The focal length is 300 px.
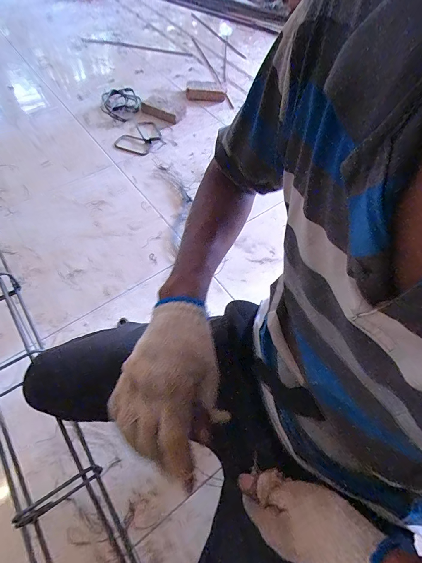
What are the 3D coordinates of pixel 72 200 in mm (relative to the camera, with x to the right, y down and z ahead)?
(-452, -263, 994)

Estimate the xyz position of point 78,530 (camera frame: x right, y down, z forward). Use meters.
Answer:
(-0.256, 0.480, 0.588)

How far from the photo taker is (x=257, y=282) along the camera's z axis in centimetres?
90.1

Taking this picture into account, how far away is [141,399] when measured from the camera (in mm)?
288

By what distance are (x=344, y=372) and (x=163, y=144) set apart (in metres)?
1.121

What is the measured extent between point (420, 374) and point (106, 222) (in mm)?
952

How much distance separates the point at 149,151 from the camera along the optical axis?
1164 millimetres

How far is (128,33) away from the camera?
5.313ft

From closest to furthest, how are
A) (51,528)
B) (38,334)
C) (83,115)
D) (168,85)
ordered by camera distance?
(51,528) < (38,334) < (83,115) < (168,85)

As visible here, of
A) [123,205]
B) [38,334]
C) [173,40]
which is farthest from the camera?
[173,40]

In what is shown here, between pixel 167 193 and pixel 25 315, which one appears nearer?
pixel 25 315

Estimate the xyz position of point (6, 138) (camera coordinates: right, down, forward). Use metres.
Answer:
(-0.680, -0.475, 1.012)

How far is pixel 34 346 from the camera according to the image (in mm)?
760

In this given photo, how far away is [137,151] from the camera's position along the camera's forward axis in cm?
116.8

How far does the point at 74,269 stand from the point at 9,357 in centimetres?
27.5

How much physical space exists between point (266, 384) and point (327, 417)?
0.097 meters

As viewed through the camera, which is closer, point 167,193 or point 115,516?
point 115,516

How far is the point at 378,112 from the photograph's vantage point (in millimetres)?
182

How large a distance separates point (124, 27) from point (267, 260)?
1576 millimetres

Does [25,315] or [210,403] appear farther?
[25,315]

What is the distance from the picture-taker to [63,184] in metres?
0.998

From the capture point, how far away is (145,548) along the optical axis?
58.4cm

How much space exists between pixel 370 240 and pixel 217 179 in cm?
24.9
